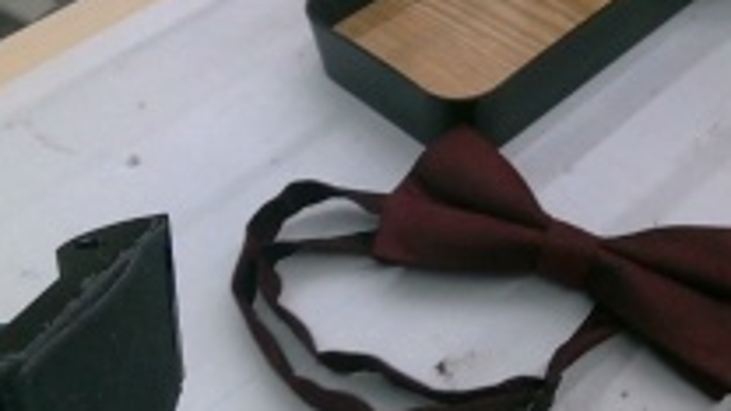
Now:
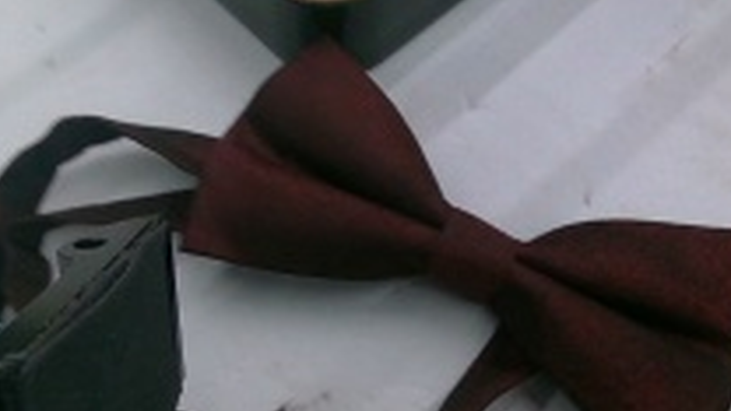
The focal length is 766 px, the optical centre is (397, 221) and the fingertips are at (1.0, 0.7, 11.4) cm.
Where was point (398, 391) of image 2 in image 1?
[523, 351]
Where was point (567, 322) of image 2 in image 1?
[639, 284]
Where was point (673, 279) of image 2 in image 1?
[717, 260]
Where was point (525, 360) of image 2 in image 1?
[613, 318]
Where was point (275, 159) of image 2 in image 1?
[430, 200]
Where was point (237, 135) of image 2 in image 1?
[404, 188]
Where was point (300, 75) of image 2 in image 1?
[446, 145]
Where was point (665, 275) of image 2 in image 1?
[711, 258]
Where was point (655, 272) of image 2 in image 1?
[703, 256]
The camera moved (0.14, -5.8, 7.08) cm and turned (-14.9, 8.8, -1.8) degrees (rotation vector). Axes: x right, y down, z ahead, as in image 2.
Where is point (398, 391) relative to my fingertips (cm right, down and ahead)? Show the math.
Match in image 1: (523, 351)
Lens distortion: small
With the camera's turn undone = (523, 351) rotated by (14.9, -8.8, 1.8) degrees = (402, 152)
Shift in y = 152 - 391 = -239 px
Pixels from centre = 152 - 221 = -69 px
Depth = (focal length · move down - pixels from centre · move ahead) / shift = (766 · (-5.8) - (-69) · 7.08) / (-239) = (-4442.8 - (-488.52)) / (-239) = -3954.28 / (-239) = 16.5 cm
Right of the camera = (x - centre x) · depth / focal length = (398 - 397) · 16.5 / 766 = 0.0 cm
Down from the camera = (y - centre y) · depth / focal length = (391 - 221) · 16.5 / 766 = 3.7 cm
Offset = (right, down, depth) - fingertips = (0.0, 3.7, 16.5) - (1.0, 0.7, 11.4) = (-1.0, 3.0, 5.1) cm
Would the fingertips close on that exact spot? no
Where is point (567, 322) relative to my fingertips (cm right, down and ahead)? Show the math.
Match in image 1: (639, 284)
Lens distortion: small
With the camera's turn undone = (639, 284) rotated by (14.9, -8.8, 1.8) degrees = (517, 90)
Shift in y = 90 - 322 = -232 px
Pixels from centre = 90 - 221 = -131 px
Depth = (focal length · move down - pixels from centre · move ahead) / shift = (766 · (-5.8) - (-131) · 7.08) / (-232) = (-4442.8 - (-927.48)) / (-232) = -3515.32 / (-232) = 15.2 cm
Right of the camera = (x - centre x) · depth / focal length = (567 - 397) · 15.2 / 766 = 3.4 cm
Down from the camera = (y - centre y) · depth / focal length = (322 - 221) · 15.2 / 766 = 2.0 cm
Offset = (right, down, depth) - fingertips = (3.4, 2.0, 15.2) - (1.0, 0.7, 11.4) = (2.4, 1.3, 3.8) cm
Would the fingertips close on that exact spot? no
